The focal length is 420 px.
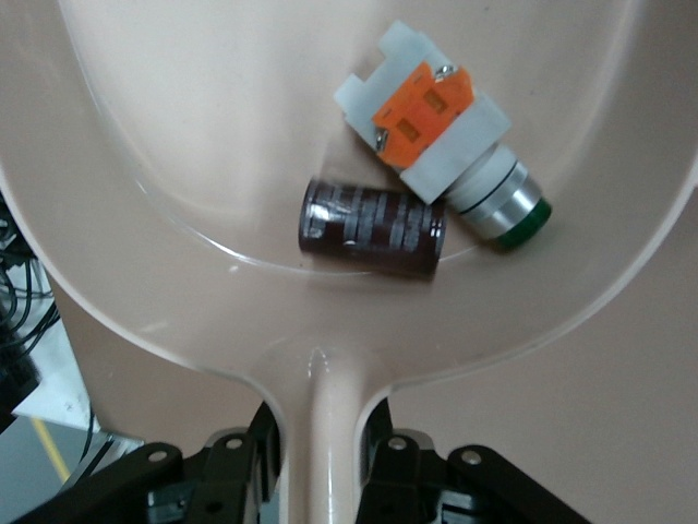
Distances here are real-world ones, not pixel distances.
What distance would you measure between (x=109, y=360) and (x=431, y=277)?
1.462ft

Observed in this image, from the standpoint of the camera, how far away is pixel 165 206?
177 millimetres

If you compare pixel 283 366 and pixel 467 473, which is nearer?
pixel 467 473

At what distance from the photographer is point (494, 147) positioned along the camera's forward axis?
0.156 meters

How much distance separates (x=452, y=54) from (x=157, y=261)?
13.5 centimetres

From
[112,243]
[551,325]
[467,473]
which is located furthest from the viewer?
[112,243]

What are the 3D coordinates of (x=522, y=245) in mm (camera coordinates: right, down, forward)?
(66, -8, 162)

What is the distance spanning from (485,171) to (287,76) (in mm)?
85

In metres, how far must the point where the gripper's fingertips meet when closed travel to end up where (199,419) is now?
0.381

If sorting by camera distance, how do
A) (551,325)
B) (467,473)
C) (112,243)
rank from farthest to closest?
(112,243) → (551,325) → (467,473)

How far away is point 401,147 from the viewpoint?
6.34 inches

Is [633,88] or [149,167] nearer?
[633,88]

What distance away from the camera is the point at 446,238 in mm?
176

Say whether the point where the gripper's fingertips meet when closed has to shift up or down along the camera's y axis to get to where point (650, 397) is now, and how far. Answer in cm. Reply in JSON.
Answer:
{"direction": "down", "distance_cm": 6.0}

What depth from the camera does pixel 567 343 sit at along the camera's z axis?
0.376m

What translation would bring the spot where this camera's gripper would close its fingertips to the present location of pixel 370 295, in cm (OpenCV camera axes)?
(1.8, -5.1, 1.0)

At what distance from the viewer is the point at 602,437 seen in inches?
16.76

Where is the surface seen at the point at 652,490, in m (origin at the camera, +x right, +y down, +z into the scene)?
(0.323, 0.241, 0.452)

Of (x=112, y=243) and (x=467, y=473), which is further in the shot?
(x=112, y=243)

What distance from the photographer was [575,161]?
6.10 inches

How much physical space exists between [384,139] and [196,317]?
0.096 m

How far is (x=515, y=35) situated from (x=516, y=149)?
0.039m

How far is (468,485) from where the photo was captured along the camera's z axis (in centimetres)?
10.2

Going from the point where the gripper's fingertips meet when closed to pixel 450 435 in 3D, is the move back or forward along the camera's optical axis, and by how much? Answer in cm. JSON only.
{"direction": "forward", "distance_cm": 29.8}

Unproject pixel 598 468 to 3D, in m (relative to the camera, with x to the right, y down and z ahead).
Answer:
(0.264, 0.217, 0.450)

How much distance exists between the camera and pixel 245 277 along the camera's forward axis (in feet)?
0.581

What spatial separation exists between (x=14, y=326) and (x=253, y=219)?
0.542m
